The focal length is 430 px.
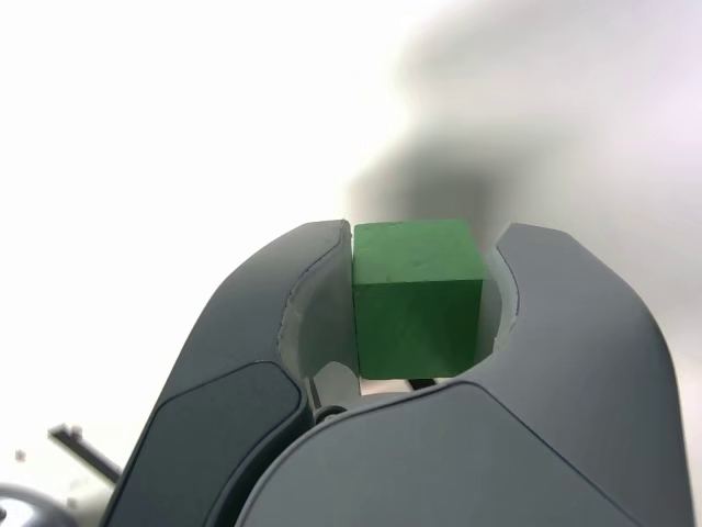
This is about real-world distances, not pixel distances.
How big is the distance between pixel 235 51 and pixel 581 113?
0.161 m

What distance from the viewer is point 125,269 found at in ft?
0.821

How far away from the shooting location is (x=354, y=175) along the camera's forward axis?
0.217 m

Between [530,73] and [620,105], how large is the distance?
0.151 ft

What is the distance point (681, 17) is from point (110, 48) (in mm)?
246

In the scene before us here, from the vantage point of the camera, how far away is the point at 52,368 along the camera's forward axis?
29.3cm

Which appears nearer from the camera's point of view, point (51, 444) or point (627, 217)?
point (627, 217)

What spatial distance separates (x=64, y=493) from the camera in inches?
14.44

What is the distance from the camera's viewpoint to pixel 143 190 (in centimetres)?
22.5

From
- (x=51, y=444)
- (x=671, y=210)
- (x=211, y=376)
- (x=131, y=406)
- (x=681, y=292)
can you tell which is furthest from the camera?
(x=51, y=444)

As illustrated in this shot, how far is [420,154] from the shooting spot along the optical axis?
21.0 centimetres

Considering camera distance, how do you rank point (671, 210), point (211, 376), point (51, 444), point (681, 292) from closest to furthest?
point (211, 376), point (671, 210), point (681, 292), point (51, 444)

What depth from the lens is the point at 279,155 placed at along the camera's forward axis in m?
0.213

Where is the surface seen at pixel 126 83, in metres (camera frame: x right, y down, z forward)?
(-0.103, -0.084, 0.198)

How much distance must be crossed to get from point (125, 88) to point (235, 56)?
2.19 inches

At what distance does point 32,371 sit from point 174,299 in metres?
0.132

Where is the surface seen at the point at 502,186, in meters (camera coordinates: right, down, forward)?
(0.079, -0.040, 0.217)

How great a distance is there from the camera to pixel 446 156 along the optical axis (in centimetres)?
21.0

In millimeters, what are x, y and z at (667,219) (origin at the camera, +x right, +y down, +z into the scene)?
(168, -24, 223)

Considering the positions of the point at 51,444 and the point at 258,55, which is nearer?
the point at 258,55

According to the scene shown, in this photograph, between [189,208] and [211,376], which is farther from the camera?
[189,208]

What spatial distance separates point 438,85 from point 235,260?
0.464 ft

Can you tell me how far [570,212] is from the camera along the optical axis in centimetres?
22.3
